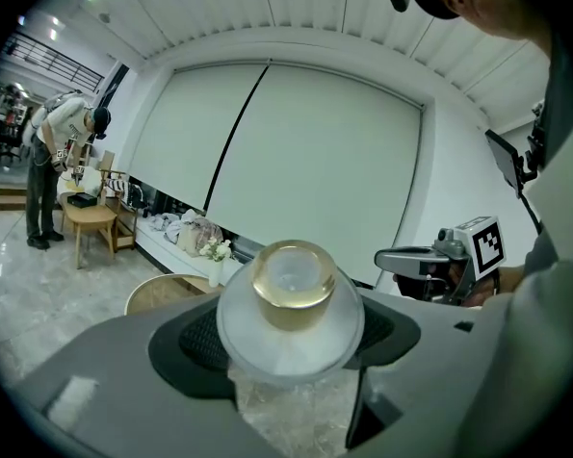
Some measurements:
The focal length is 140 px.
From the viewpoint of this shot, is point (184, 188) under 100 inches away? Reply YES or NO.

YES.

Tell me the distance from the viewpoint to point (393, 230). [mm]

Roughly 1125 millimetres.

